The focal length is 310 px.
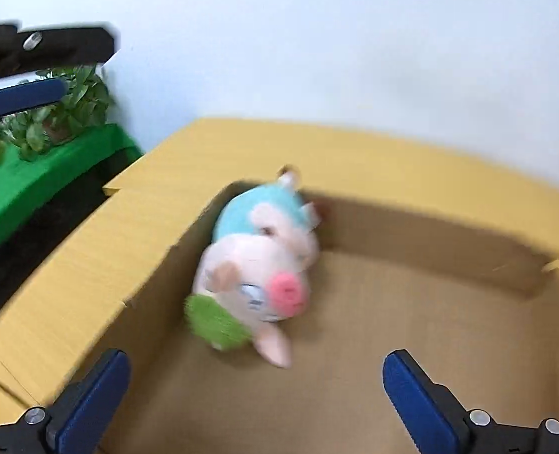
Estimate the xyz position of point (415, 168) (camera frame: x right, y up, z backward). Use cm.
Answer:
(29.5, 13.2, -61.4)

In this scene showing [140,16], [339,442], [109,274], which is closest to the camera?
[339,442]

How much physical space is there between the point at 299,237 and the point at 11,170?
3.878ft

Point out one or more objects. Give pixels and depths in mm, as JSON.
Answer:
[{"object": "box", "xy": [436, 232], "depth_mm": 348}]

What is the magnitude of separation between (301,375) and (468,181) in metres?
0.553

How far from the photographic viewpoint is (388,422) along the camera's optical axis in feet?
0.781

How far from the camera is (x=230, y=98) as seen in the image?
81.4cm

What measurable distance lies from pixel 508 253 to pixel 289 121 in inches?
25.26

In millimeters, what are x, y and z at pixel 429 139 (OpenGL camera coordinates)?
(383, 230, -698)

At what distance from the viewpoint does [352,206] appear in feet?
1.233

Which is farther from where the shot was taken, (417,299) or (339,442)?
(417,299)

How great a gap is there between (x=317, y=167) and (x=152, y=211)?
335 millimetres

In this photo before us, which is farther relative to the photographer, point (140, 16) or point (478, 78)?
point (140, 16)

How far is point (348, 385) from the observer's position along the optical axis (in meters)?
0.273

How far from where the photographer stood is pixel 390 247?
0.383 m

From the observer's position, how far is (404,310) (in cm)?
33.8

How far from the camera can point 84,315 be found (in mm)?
355

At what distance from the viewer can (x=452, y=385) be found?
0.258m
